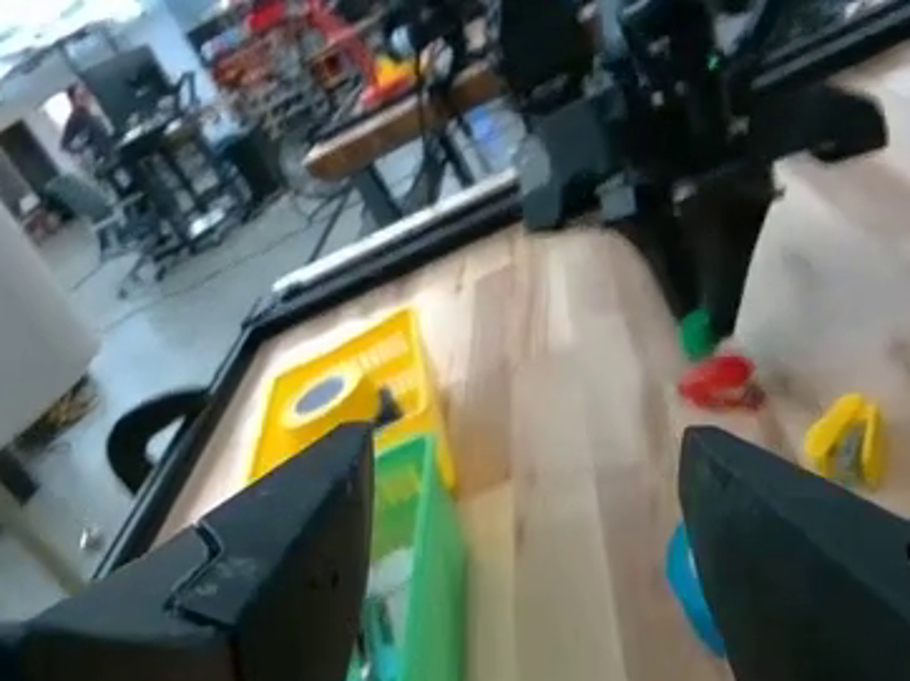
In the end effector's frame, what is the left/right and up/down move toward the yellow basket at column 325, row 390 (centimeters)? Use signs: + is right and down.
[-10.1, 15.2]
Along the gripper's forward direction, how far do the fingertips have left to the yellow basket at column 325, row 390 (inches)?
14.6
